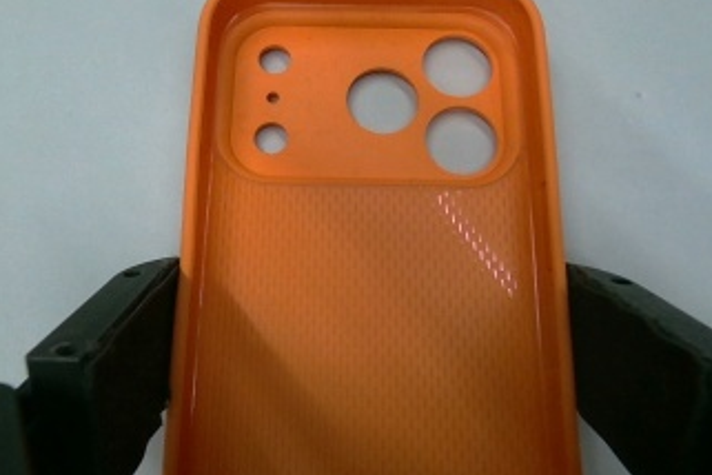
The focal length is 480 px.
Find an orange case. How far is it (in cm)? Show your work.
Pixel: (373, 391)
Opposite edges: (182, 250), (562, 250)
Span in pixels = 562 - 182 = 380 px
True span ≈ 6.7 cm
Depth = focal length × true span / span in pixels = 480 × 6.7 / 380 = 8.5 cm
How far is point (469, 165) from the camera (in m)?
0.10
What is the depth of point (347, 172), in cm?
9.5
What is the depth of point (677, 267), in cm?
10.3
